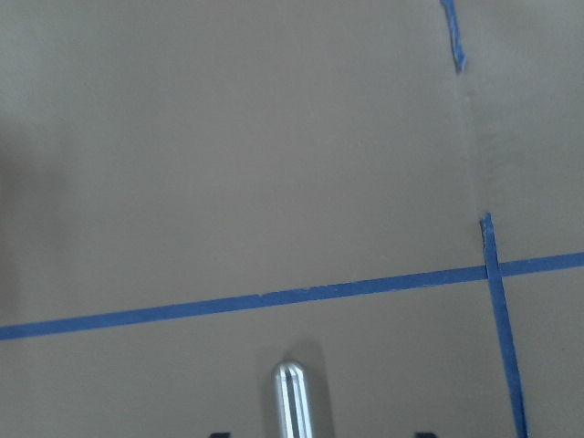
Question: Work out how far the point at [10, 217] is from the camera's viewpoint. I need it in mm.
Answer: 317 millimeters

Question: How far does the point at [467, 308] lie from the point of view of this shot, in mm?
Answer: 297 millimeters

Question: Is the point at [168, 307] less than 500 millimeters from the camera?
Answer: yes

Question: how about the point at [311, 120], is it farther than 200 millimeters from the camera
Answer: yes

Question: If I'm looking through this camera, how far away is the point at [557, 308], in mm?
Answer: 294 millimeters

